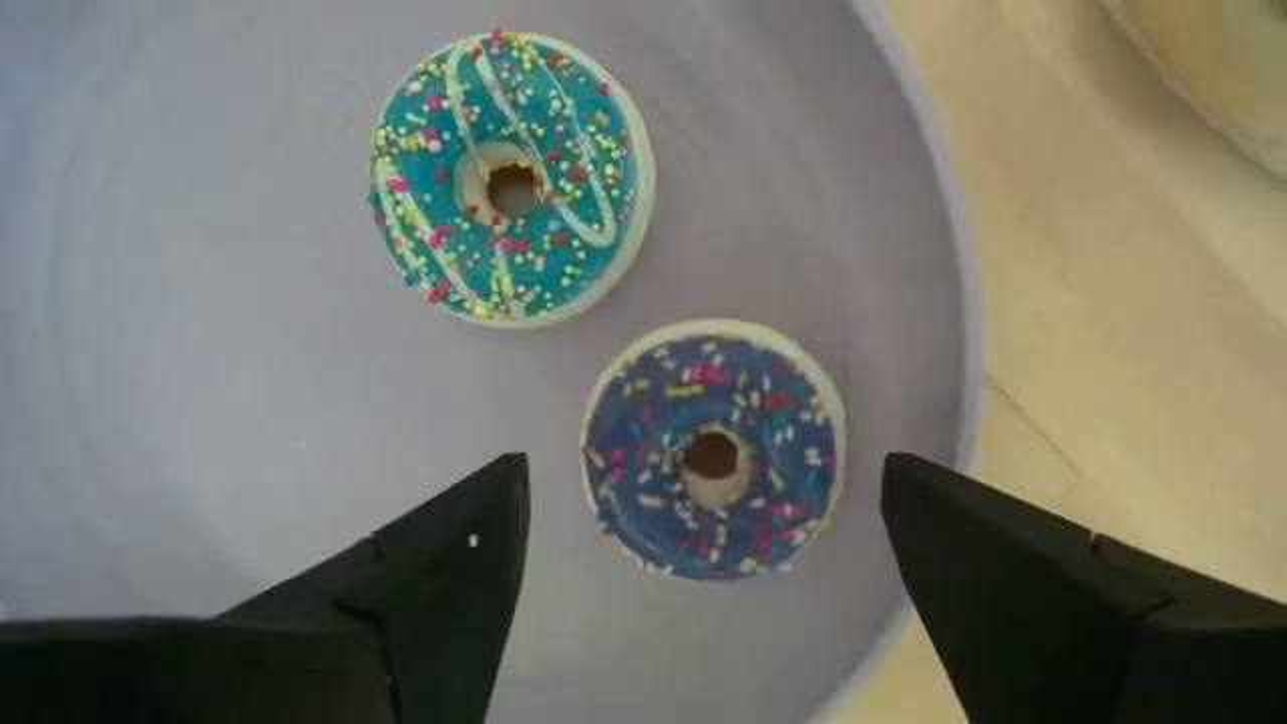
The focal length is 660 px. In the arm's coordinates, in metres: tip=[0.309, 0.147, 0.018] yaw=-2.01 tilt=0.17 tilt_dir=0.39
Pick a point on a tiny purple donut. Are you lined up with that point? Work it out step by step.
Tiny purple donut: at (712, 453)
Where the gripper would land: (710, 483)
Error right in the picture ≈ 0.000 m
Error up in the picture ≈ 0.005 m
Picture right, in the arm's axes = (cos(yaw), sin(yaw)) = (cos(-2.01), sin(-2.01)) = (-0.425, -0.905)
Picture up, in the arm's axes = (-sin(yaw), cos(yaw)) = (0.905, -0.425)
Move = error right × picture right + error up × picture up = 0.000 × (-0.425, -0.905) + 0.005 × (0.905, -0.425) = (0.005, -0.002) m
New position = tip + move = (0.309, 0.147) + (0.005, -0.002) = (0.314, 0.145) m
Distance to move = √(0.005² + (-0.002)²) = 0.005 m
Lined up (within 0.02 m)? 0.005 < 0.02, so yes
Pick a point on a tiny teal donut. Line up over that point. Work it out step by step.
Tiny teal donut: at (511, 179)
Where the gripper would land: (710, 483)
Error right in the picture ≈ -0.035 m
Error up in the picture ≈ 0.049 m
Picture right, in the arm's axes = (cos(yaw), sin(yaw)) = (cos(-2.01), sin(-2.01)) = (-0.425, -0.905)
Picture up, in the arm's axes = (-sin(yaw), cos(yaw)) = (0.905, -0.425)
Move = error right × picture right + error up × picture up = -0.035 × (-0.425, -0.905) + 0.049 × (0.905, -0.425) = (0.059, 0.011) m
New position = tip + move = (0.309, 0.147) + (0.059, 0.011) = (0.368, 0.158) m
Distance to move = √(0.059² + 0.011²) = 0.060 m
Lined up before the move (within 0.02 m)? 0.060 ≥ 0.02, so no
